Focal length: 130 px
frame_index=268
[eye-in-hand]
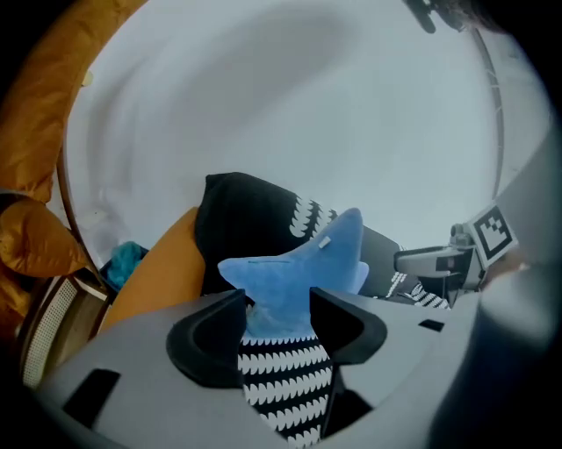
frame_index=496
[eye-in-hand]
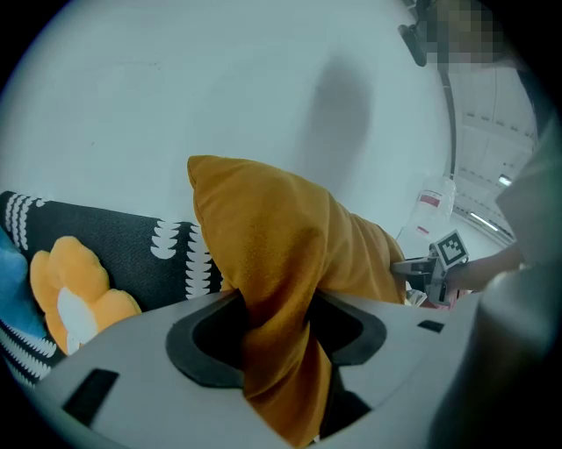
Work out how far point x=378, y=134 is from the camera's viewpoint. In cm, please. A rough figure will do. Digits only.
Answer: 34
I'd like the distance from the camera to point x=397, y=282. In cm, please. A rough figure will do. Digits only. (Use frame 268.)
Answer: 56
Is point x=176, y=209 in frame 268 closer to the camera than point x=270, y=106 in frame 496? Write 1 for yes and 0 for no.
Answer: 0
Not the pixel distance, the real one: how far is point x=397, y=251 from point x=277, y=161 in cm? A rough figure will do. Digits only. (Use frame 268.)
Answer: 63
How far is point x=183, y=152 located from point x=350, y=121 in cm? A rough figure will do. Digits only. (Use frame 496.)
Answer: 41
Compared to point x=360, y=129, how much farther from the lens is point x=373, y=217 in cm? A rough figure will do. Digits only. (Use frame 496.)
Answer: 21
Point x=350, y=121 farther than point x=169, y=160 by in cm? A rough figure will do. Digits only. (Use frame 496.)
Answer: 10
